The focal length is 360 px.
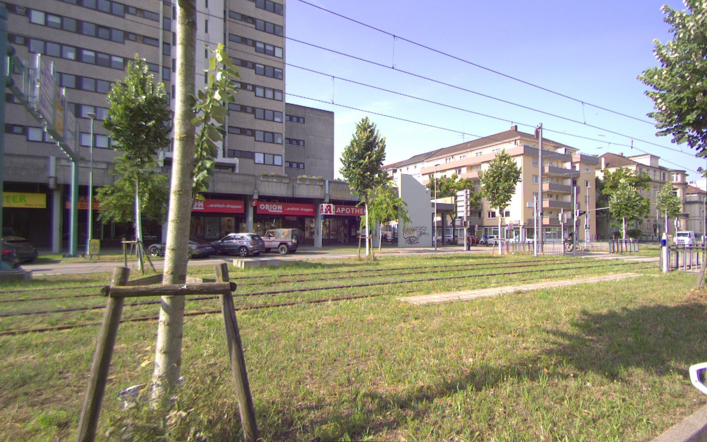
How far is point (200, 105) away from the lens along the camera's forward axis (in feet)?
7.57

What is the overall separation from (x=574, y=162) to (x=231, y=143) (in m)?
58.3

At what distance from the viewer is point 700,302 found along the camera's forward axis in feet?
22.6

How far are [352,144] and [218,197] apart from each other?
1943 cm

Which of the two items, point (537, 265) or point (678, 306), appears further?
point (537, 265)

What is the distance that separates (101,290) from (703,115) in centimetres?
1306

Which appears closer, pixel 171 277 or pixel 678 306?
pixel 678 306

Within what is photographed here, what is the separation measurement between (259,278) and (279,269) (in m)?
2.24

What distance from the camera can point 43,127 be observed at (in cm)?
1444

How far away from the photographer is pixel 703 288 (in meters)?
7.20

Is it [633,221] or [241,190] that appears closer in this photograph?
[241,190]

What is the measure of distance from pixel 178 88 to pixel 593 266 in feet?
53.6

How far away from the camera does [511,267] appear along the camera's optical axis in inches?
544

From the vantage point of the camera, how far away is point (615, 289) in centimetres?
828

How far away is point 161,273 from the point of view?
11.4m

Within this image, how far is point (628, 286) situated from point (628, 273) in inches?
135

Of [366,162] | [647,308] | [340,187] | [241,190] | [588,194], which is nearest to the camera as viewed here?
[647,308]

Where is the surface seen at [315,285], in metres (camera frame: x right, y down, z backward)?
(-1.05, 1.51, -9.29)

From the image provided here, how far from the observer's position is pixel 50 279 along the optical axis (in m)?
10.4

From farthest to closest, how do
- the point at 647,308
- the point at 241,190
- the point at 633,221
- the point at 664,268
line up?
the point at 633,221 → the point at 241,190 → the point at 664,268 → the point at 647,308

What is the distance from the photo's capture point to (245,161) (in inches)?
1790

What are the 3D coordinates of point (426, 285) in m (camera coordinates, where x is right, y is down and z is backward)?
(1.83, 1.54, -9.38)

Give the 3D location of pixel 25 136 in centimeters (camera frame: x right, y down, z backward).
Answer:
(-3178, -808, -3482)
